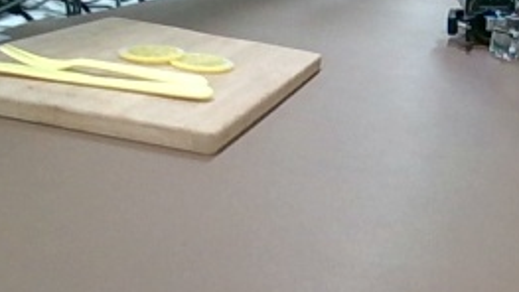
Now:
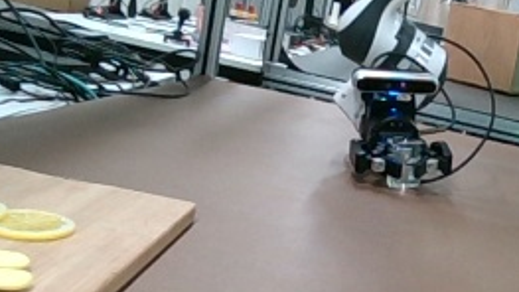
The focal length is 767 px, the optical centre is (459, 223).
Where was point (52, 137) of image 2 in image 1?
[198, 11]
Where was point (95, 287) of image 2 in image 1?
[257, 101]
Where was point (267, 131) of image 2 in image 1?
[375, 8]
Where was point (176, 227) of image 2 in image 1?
[308, 70]
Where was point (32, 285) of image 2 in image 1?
[213, 97]
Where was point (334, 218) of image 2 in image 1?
[435, 71]
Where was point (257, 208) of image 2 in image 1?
[370, 62]
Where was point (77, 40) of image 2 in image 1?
out of view
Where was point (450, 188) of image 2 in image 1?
out of view
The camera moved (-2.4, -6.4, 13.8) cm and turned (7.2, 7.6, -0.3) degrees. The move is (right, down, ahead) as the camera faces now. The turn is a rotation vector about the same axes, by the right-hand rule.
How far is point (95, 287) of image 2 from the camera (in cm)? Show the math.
Same point in image 1: (257, 101)
Lens distortion: small
Corrected for the turn = (257, 101) rotated by (-7.2, -7.6, 0.3) degrees = (147, 194)
Shift in y = 194 - 287 = -93 px
Pixels from centre = 194 - 223 = -29 px
Depth = (focal length * move down - pixels from centre * move ahead) / shift = (767 * (-6.4) - (-29) * 13.8) / (-93) = (-4908.8 - (-400.2)) / (-93) = -4508.6 / (-93) = 48.5 cm
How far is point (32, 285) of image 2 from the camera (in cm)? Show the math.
Same point in image 1: (213, 97)
Lens distortion: small
Corrected for the turn = (213, 97) rotated by (-7.2, -7.6, 0.3) degrees = (100, 189)
Shift in y = 189 - 285 = -96 px
Pixels from centre = 189 - 223 = -34 px
Depth = (focal length * move down - pixels from centre * move ahead) / shift = (767 * (-6.4) - (-34) * 13.8) / (-96) = (-4908.8 - (-469.2)) / (-96) = -4439.6 / (-96) = 46.2 cm
